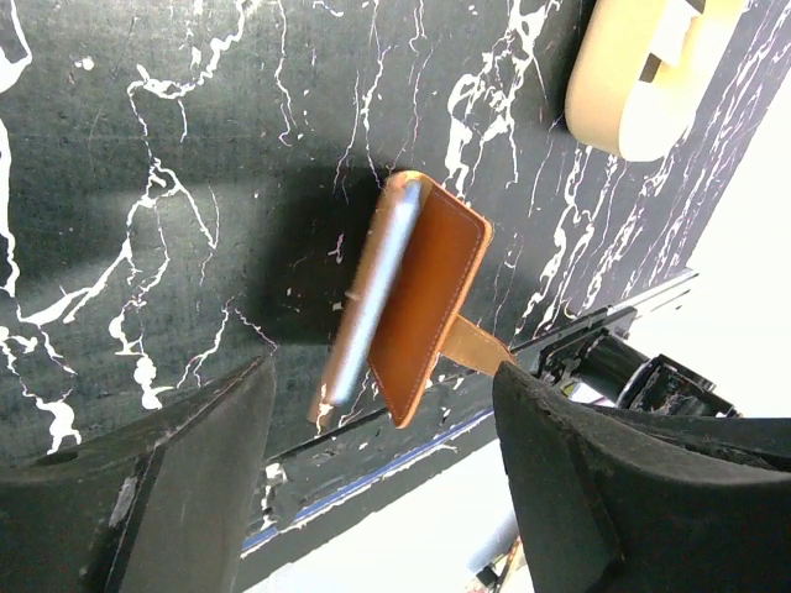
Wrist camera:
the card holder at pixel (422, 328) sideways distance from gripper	0.017 metres right
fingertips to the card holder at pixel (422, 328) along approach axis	0.050 metres
